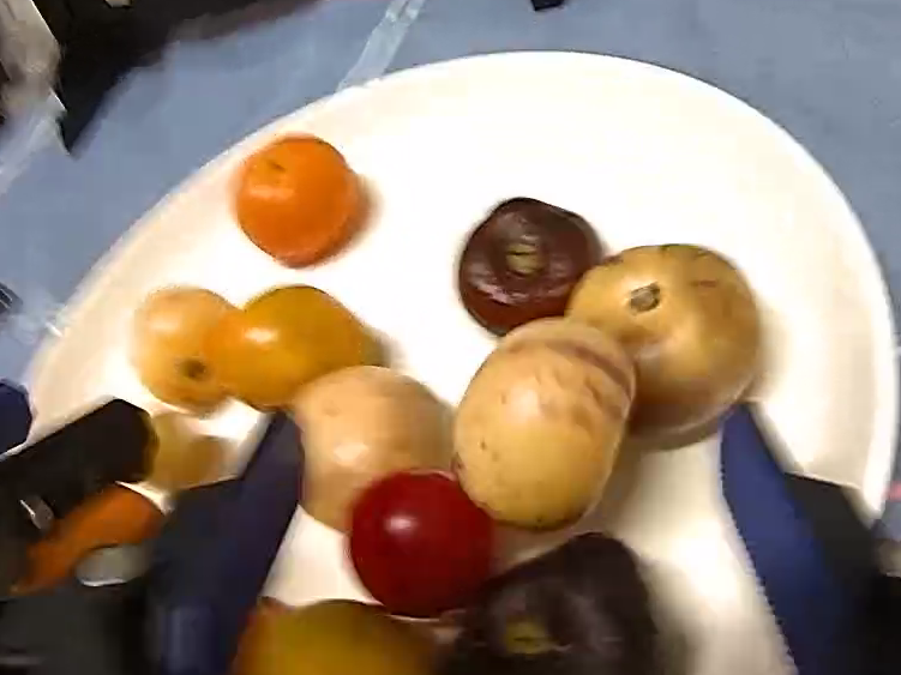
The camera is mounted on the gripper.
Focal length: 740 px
Jaw opening for the tan striped fruit?
[a] 0.07 m
[b] 0.03 m
b

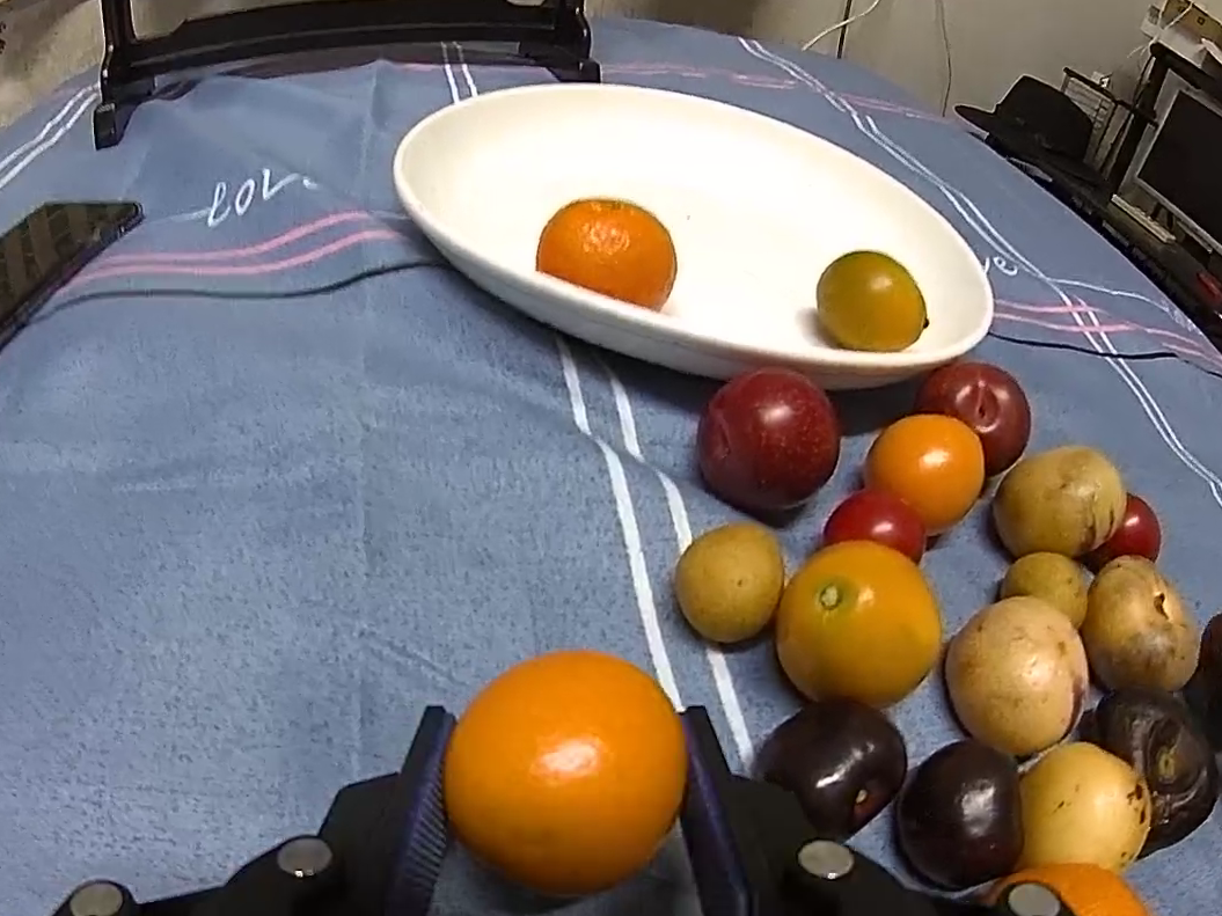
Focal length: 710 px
Jaw opening for the orange?
[a] 0.07 m
[b] 0.03 m
b

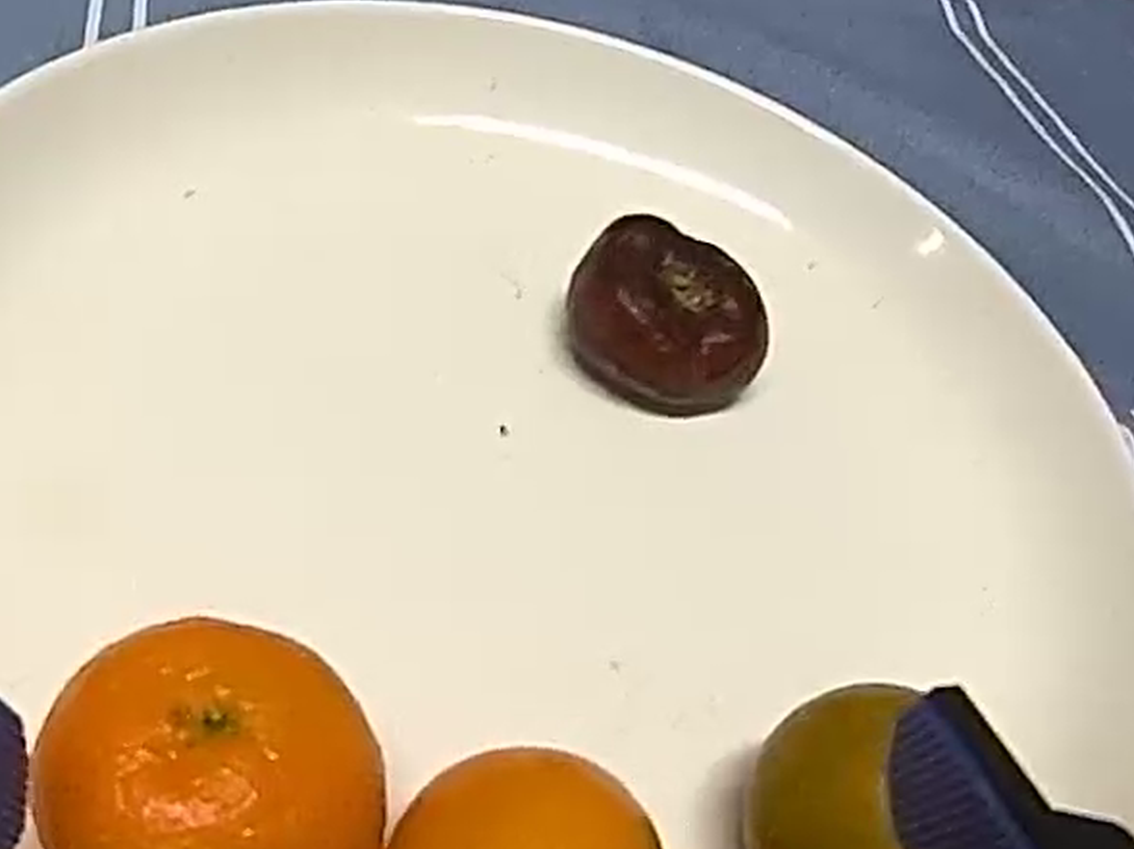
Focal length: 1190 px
Jaw opening for the dark red-brown fruit?
[a] 0.04 m
[b] 0.09 m
a

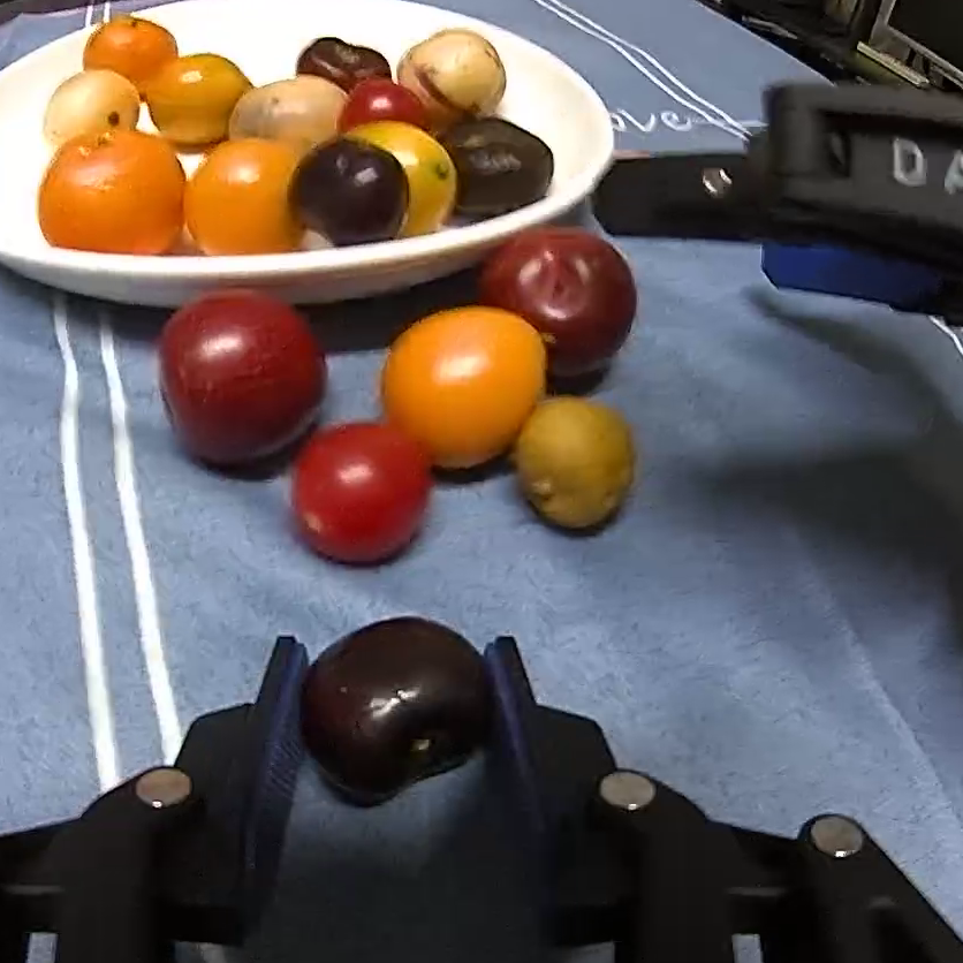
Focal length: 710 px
Jaw opening for the lone dark plum?
[a] 0.05 m
[b] 0.03 m
b

